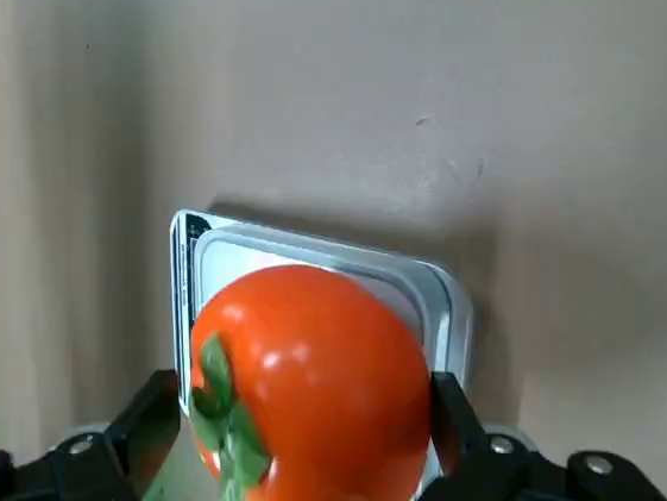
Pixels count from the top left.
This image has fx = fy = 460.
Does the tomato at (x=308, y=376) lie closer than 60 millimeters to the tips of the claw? yes
